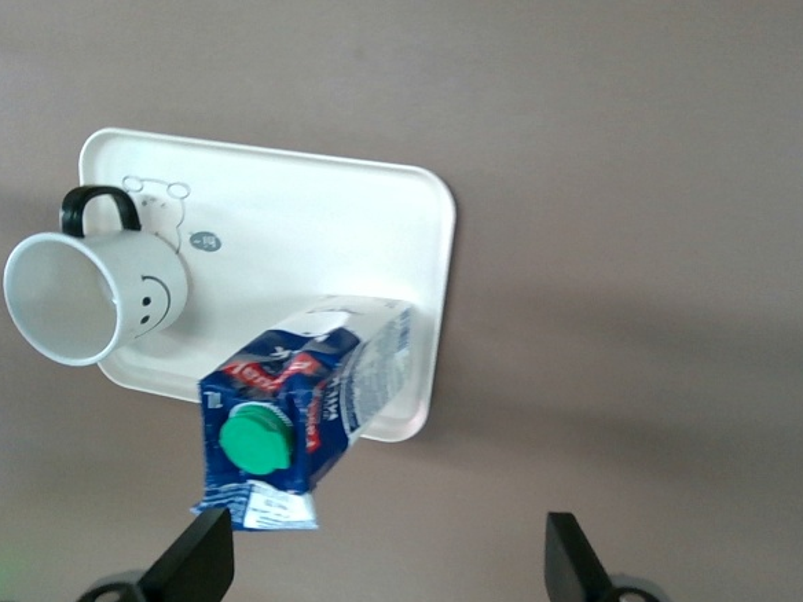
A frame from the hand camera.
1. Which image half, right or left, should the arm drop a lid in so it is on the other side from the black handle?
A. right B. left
A. right
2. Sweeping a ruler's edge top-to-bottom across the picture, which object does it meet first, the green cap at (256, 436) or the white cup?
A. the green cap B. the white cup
B. the white cup
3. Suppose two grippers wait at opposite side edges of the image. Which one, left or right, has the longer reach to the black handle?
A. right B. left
A. right
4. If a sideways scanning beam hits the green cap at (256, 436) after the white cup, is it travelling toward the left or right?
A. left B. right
B. right
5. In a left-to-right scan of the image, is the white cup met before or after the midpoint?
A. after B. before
B. before
